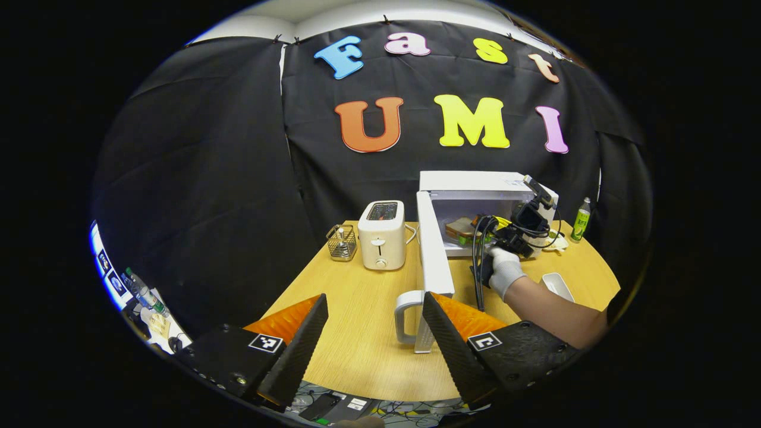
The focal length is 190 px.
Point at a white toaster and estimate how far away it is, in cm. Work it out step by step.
Pixel: (381, 220)
Edge pixels: (358, 236), (404, 234)
Apparent size = √((404 − 358)² + (236 − 234)²) = 46 px
Actual size ≈ 11.6 cm
Distance = focal length × actual size ÷ apparent size = 190 × 11.6 ÷ 46 = 47.9 cm
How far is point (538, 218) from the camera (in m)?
0.27
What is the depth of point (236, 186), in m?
0.58
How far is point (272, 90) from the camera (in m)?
0.58
